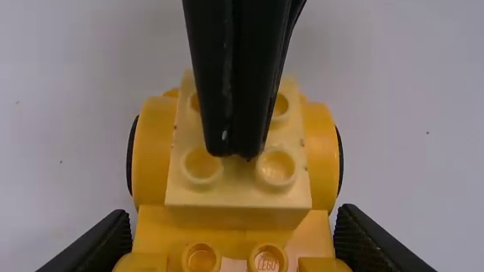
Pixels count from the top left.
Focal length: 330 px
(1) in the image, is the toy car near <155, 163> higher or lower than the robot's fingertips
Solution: higher
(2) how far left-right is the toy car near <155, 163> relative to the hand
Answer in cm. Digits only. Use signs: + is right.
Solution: -2.1
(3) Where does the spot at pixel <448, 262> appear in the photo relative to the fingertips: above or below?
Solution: below
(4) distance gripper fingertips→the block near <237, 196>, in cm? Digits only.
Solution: 2.6
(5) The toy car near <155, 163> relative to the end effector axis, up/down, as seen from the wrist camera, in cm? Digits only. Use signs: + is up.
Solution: 2.1
